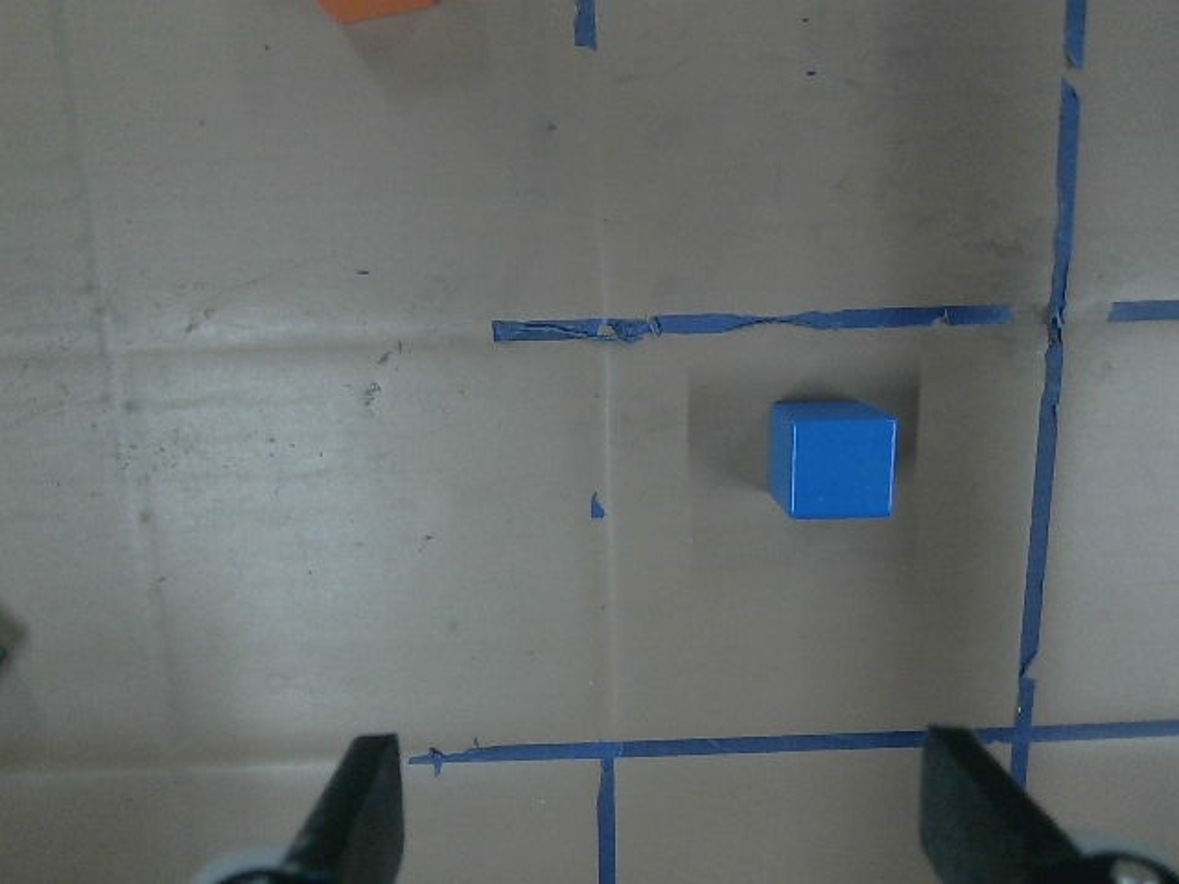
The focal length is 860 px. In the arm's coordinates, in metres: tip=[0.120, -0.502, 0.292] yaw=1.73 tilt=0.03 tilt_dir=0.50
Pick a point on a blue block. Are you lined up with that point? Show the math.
Blue block: pixel (833, 450)
Spot straight below the gripper: (611, 473)
Error right in the picture ≈ 0.102 m
Error up in the picture ≈ 0.018 m
Picture right, in the arm's axes = (cos(yaw), sin(yaw)) = (cos(1.73), sin(1.73)) = (-0.159, 0.987)
Picture up, in the arm's axes = (-sin(yaw), cos(yaw)) = (-0.987, -0.159)
Move = error right × picture right + error up × picture up = 0.102 × (-0.159, 0.987) + 0.018 × (-0.987, -0.159) = (-0.034, 0.098) m
Target = tip + move = (0.120, -0.502) + (-0.034, 0.098) = (0.086, -0.404) m
Distance to move = √((-0.034)² + 0.098²) = 0.104 m
Lined up (within 0.02 m)? 0.104 ≥ 0.02, so no
